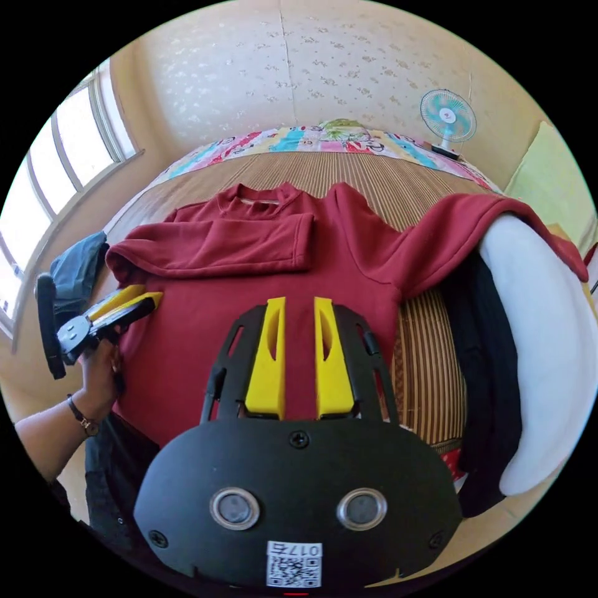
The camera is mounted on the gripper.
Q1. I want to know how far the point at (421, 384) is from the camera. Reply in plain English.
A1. The depth is 15.6cm.

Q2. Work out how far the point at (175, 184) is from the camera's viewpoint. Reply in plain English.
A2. About 59.7cm.

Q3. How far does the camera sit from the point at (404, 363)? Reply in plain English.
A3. Its depth is about 17.1cm.

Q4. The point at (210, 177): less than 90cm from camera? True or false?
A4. true

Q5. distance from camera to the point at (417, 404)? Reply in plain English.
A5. That's 14.6cm.

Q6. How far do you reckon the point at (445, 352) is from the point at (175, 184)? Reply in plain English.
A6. My estimate is 109.5cm.

